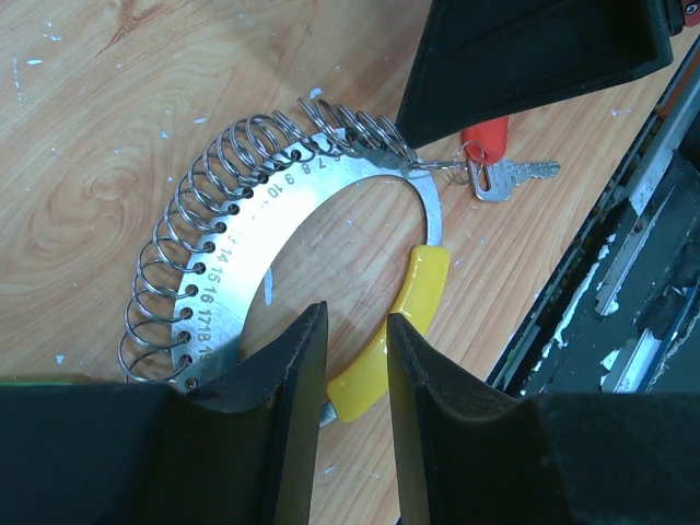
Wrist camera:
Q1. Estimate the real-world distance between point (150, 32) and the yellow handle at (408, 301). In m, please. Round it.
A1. 0.14 meters.

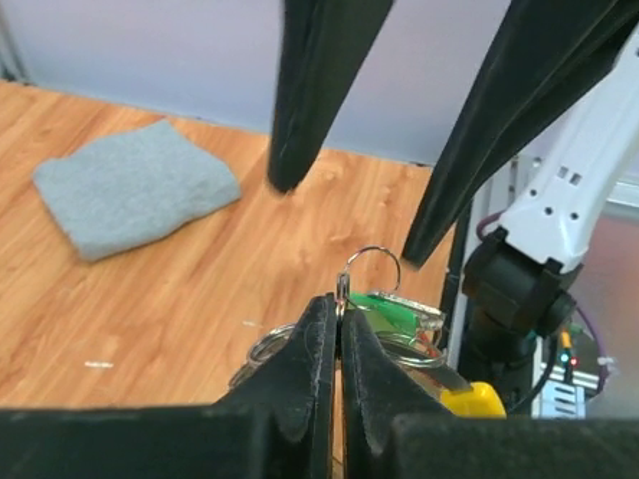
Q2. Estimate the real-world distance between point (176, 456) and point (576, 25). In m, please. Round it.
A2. 0.10 meters.

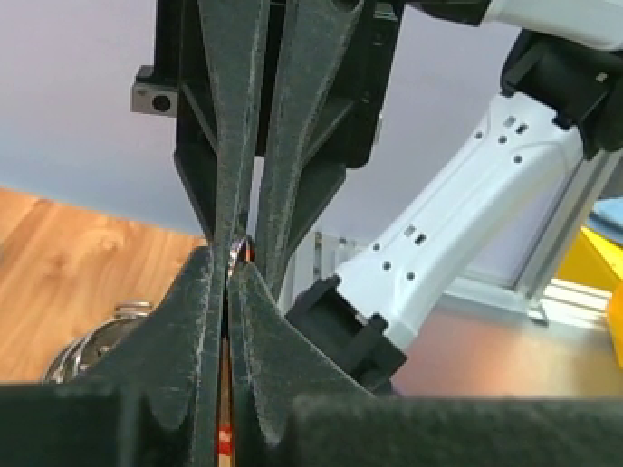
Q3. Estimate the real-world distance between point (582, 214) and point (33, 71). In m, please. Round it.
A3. 0.63 meters.

